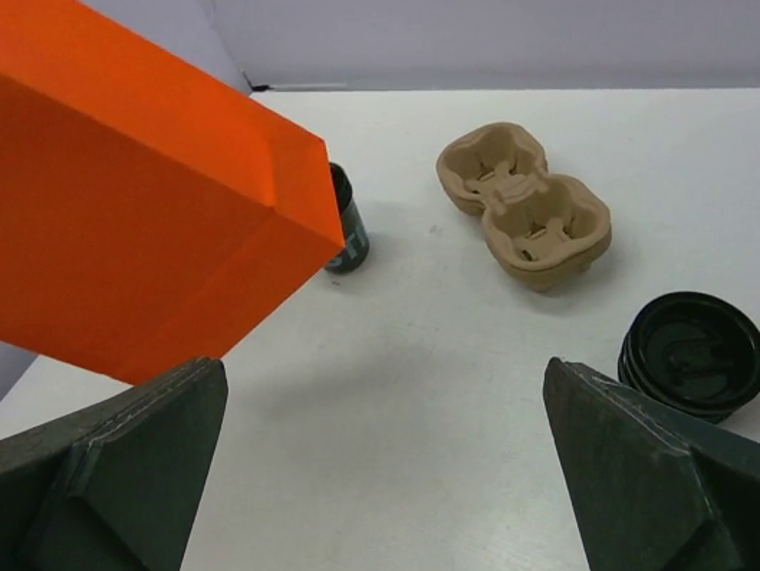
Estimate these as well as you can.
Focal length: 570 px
Operator: Should the end effector go left or right so it's aligned with the round black plastic lid at (693, 353)?
Robot: right
Operator: Along the line the hand is pointing, how far ahead of the fingertips does the round black plastic lid at (693, 353) lie (cm)? Number only.
Robot: 13.5
